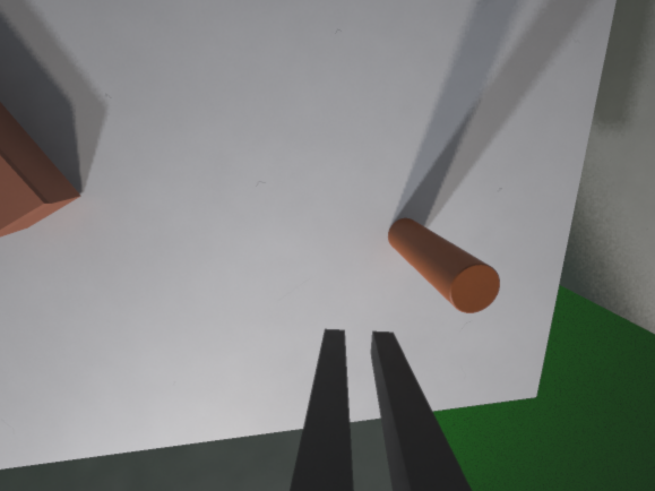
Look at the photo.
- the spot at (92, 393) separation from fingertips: 17.5 cm
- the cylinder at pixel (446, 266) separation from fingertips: 4.4 cm
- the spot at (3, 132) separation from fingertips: 16.7 cm
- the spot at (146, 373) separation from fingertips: 14.8 cm
